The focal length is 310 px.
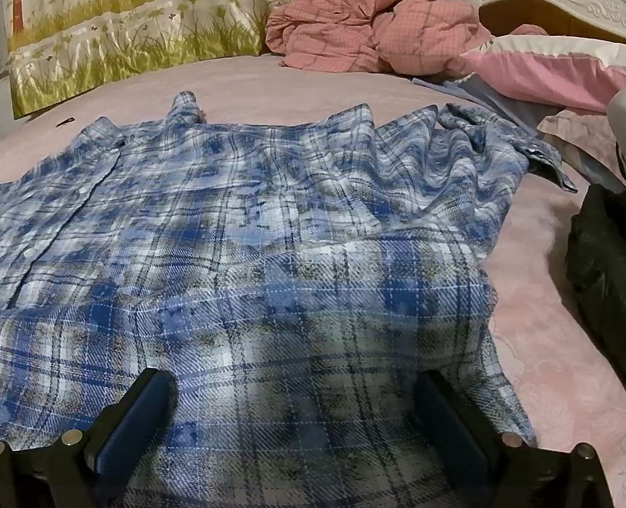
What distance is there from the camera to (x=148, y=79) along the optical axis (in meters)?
0.772

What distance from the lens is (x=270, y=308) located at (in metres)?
0.097

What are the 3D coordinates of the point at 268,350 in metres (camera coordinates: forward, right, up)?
(0.096, -0.014, -0.031)

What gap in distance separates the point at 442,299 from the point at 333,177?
0.477 feet

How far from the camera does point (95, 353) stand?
97 mm

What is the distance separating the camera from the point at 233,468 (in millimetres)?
77

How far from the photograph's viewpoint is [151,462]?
76 millimetres

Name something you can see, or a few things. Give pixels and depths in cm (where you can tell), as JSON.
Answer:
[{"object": "blue plaid shirt", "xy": [213, 230], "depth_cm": 17.5}, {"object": "pink bed", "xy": [557, 353]}, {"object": "pink pillow", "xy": [552, 73]}, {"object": "meadow-print curtain", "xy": [138, 28]}, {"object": "crumpled pink checked blanket", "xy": [365, 17]}, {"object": "white carved headboard", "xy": [594, 1]}]

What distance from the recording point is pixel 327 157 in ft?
0.831

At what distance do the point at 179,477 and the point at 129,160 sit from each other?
1.071ft

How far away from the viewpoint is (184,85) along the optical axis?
62.2 cm

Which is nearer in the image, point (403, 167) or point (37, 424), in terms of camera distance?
point (37, 424)

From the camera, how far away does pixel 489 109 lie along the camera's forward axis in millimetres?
497

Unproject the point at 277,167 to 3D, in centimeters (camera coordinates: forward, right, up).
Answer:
(24.1, -2.7, 6.9)

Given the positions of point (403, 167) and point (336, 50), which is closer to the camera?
point (403, 167)

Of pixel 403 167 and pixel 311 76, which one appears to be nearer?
pixel 403 167

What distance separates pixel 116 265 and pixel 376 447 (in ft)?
0.516

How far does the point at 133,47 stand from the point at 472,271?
1369 mm
